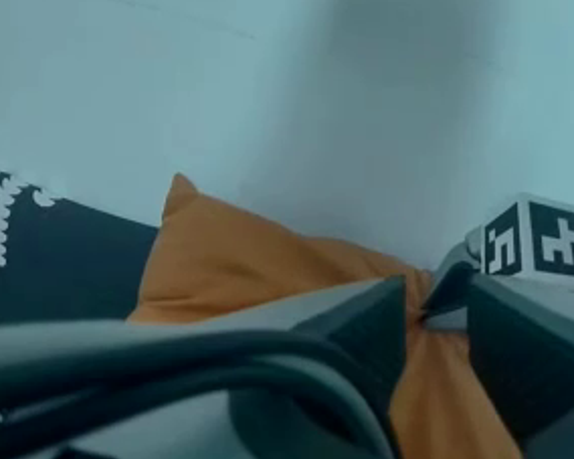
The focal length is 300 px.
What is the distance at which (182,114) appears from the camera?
0.40 metres

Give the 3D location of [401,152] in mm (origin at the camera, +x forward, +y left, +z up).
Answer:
(392, -150, 101)

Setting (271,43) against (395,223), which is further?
(395,223)

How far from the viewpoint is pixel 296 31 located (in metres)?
0.33

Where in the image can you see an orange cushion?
(257, 259)

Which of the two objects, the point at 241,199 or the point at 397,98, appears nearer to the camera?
the point at 397,98

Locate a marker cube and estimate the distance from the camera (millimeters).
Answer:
(536, 241), 160 millimeters

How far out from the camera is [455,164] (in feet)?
1.28

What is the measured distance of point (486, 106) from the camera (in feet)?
1.12

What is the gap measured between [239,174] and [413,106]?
0.823 ft

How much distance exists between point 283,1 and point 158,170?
0.28m

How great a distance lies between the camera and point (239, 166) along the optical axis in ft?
1.40

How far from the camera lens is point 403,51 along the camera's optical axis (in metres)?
0.32

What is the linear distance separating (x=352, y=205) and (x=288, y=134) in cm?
13.4

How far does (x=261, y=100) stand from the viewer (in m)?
0.38

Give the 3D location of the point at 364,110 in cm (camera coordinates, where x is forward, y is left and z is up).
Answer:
(36.8, -9.2, 15.1)

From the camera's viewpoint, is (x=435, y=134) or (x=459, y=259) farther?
(x=435, y=134)

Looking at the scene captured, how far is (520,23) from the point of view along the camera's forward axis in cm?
26.9

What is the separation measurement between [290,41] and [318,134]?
0.405 ft
